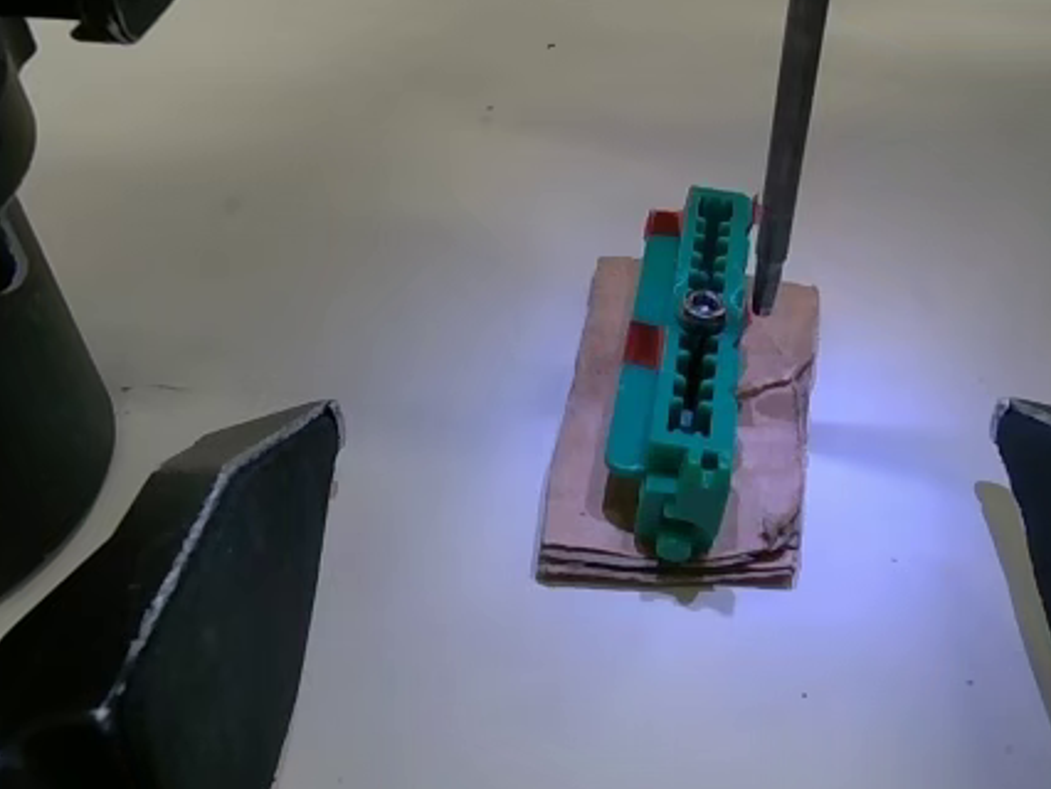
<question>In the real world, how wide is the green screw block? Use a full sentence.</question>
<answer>In reality, the green screw block is 0.5 in wide.</answer>
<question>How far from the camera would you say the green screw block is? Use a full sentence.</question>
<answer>As far as I can tell, the green screw block is 3.7 in from the camera.</answer>
